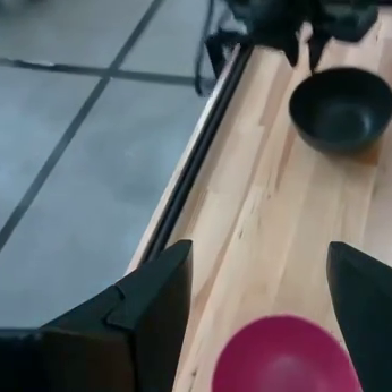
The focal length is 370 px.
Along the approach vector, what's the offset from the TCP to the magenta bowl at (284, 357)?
23.1 cm
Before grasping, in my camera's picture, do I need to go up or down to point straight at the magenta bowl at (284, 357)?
down
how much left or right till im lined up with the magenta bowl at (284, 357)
right by 4.7 cm
